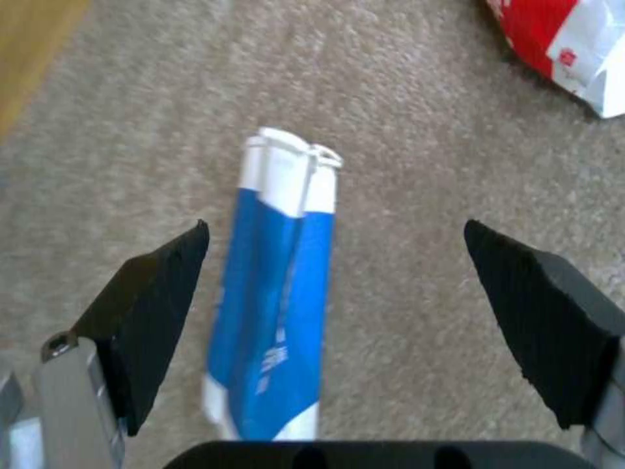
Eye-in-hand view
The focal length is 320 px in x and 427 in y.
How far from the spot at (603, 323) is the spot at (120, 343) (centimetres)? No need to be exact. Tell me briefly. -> I get 11 cm.
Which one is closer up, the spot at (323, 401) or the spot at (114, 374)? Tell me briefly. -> That would be the spot at (114, 374).
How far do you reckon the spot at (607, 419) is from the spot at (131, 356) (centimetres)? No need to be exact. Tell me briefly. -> Straight line: 11 cm.
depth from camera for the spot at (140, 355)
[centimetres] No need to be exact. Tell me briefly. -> I'd say 8 cm.
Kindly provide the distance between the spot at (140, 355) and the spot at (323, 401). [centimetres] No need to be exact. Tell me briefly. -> approx 14 cm
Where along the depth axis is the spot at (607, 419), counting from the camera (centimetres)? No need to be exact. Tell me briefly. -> Maybe 7 cm.
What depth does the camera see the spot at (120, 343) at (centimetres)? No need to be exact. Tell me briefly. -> Around 7 cm.
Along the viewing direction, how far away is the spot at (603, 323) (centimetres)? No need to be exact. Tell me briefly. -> Looks like 7 cm.
